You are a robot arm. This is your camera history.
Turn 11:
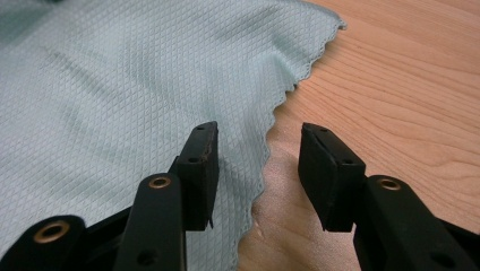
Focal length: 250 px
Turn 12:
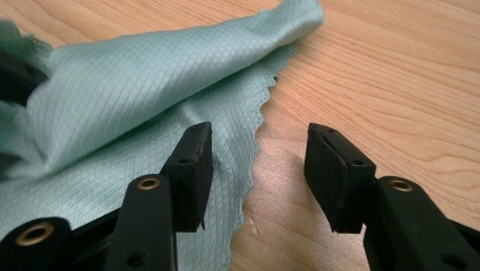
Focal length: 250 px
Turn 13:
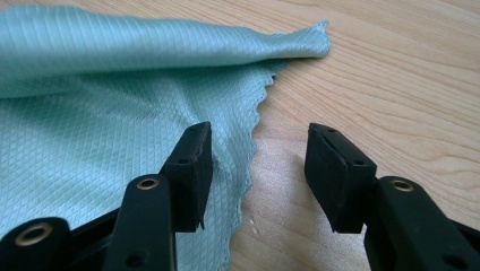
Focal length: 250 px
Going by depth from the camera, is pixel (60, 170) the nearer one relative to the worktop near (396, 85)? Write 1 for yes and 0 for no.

1

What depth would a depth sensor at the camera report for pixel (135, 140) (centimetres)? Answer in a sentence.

From the lens, pixel (135, 140) is about 9.9 cm away.

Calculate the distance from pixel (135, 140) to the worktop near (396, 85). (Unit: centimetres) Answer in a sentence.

The direct distance between pixel (135, 140) and the worktop near (396, 85) works out to 13.6 cm.

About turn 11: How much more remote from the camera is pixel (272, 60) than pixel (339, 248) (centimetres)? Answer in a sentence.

The offset in depth of pixel (272, 60) relative to pixel (339, 248) is 3.9 cm.

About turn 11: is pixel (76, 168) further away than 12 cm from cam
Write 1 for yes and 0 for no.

0

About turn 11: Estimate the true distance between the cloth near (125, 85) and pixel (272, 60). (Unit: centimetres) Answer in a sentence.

Taking depth into account, the cloth near (125, 85) and pixel (272, 60) are 7.6 cm apart.

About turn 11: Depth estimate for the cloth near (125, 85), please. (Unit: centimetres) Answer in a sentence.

Along the camera's viewing axis, the cloth near (125, 85) is 11.9 cm out.

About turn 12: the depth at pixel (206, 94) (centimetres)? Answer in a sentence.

Measured from the camera, pixel (206, 94) is 11.6 cm away.

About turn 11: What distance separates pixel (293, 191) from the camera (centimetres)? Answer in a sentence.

From the lens, pixel (293, 191) is about 10.5 cm away.

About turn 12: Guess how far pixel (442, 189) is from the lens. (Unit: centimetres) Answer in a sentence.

The distance between the lens and pixel (442, 189) is 10.5 cm.

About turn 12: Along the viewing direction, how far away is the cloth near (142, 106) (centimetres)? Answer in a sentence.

Relative to the camera, the cloth near (142, 106) sits at a depth of 9.0 cm.

